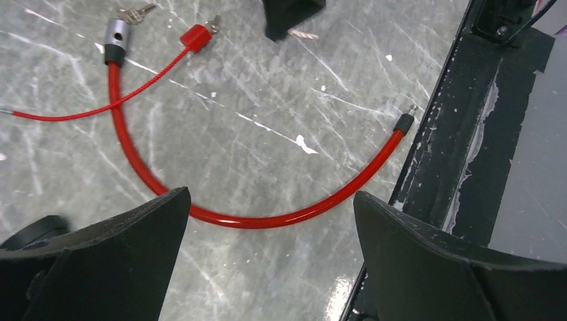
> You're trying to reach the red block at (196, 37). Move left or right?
Left
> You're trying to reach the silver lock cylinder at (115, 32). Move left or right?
Left
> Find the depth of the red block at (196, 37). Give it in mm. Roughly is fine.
361 mm
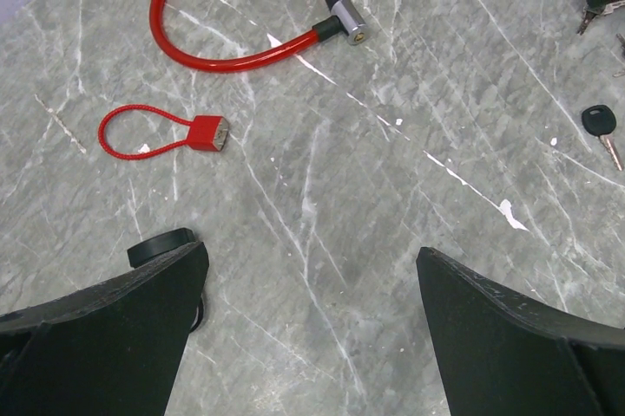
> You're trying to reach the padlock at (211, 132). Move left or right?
Left
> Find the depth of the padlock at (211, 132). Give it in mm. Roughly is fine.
356 mm
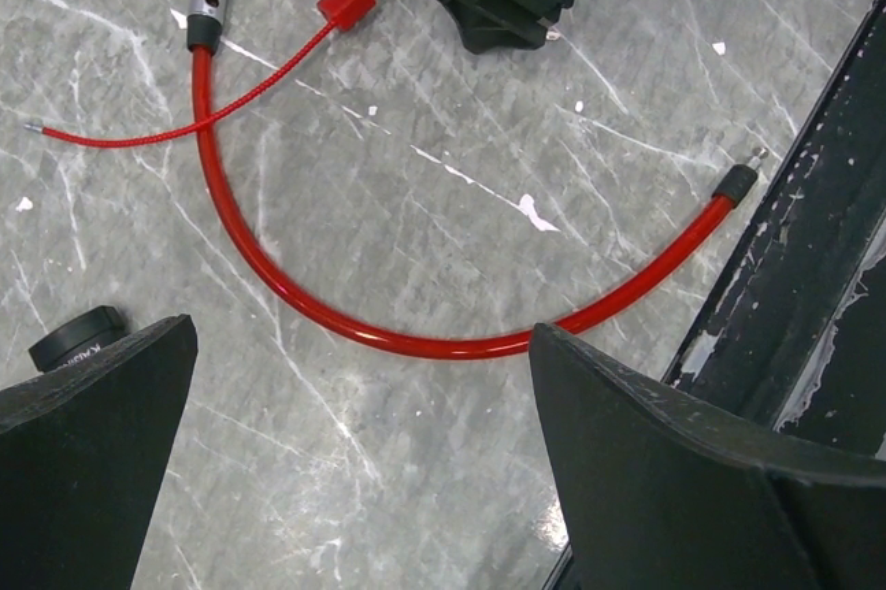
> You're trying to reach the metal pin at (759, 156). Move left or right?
Right
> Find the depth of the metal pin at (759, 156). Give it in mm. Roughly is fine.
383 mm
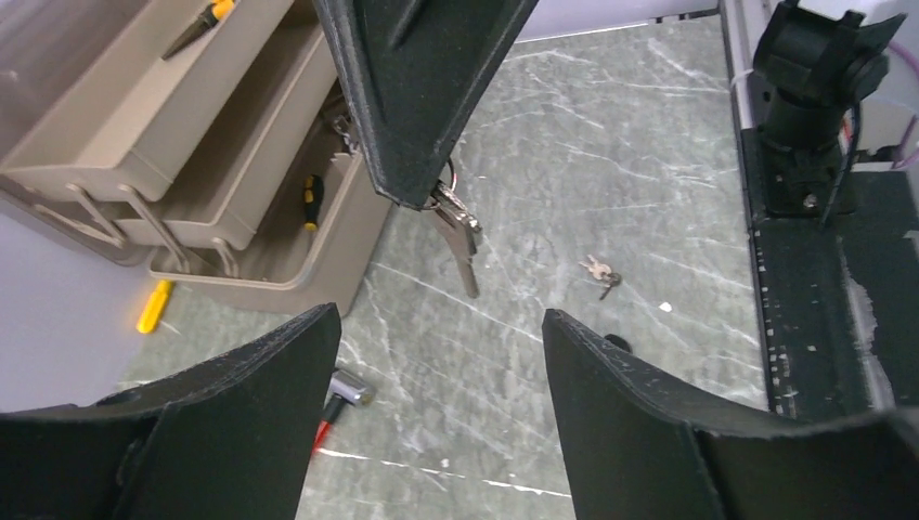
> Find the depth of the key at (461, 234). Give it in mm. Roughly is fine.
124 mm
